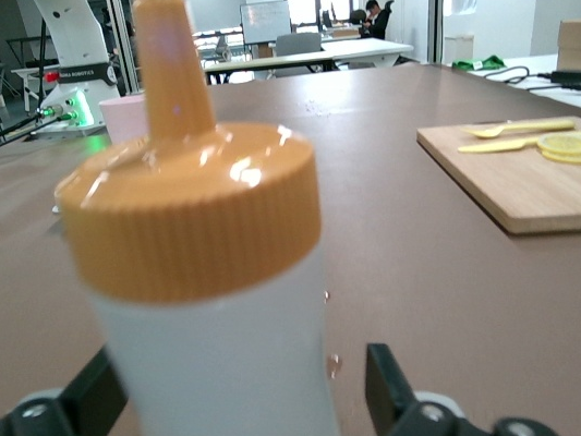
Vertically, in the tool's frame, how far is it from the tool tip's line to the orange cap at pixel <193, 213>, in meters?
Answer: up: 0.068 metres
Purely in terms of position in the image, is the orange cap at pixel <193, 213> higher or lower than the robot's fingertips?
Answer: higher
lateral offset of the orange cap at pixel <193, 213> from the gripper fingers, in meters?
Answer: left: 0.004 metres
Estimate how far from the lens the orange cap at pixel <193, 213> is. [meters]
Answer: ~0.066 metres
